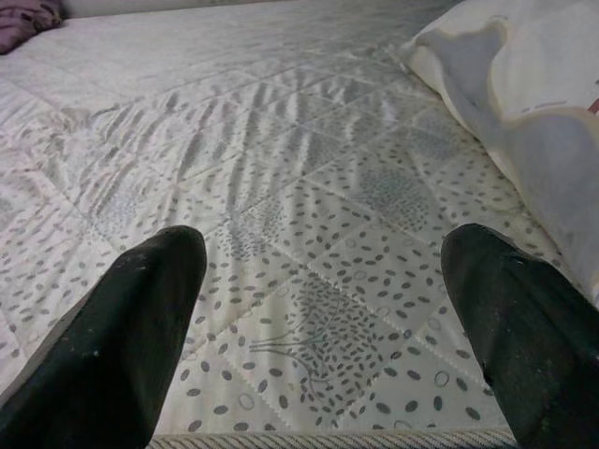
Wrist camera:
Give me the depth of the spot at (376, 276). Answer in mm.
About 313 mm from the camera.

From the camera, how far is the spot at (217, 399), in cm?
24.3 cm.

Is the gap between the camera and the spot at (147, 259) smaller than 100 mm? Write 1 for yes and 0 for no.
1

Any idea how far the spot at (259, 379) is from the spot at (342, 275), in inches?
4.2 in

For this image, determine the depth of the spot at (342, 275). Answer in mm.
Looks like 316 mm.

